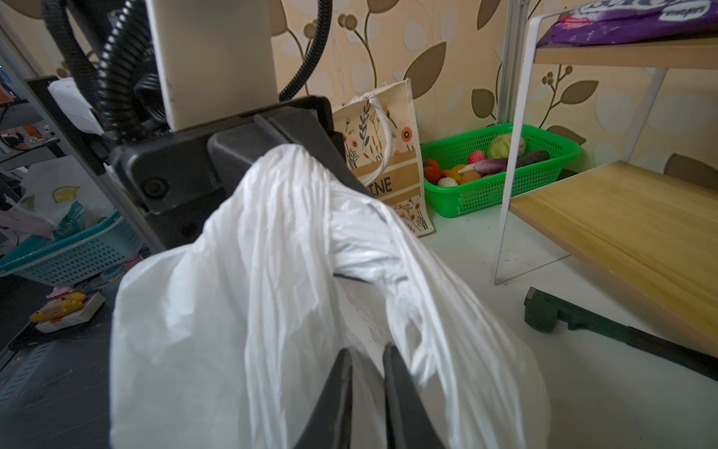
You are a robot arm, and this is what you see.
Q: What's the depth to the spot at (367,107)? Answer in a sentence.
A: The z-distance from the camera to the spot at (367,107) is 46.8 cm.
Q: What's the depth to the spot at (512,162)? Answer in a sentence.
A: The z-distance from the camera to the spot at (512,162) is 31.5 cm.
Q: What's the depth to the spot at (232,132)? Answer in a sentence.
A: The z-distance from the camera to the spot at (232,132) is 9.6 cm.
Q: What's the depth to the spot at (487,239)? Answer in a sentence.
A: The z-distance from the camera to the spot at (487,239) is 53.4 cm.
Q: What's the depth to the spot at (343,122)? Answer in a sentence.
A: The z-distance from the camera to the spot at (343,122) is 46.7 cm.
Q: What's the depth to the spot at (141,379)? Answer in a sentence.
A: The z-distance from the camera to the spot at (141,379) is 7.0 cm.
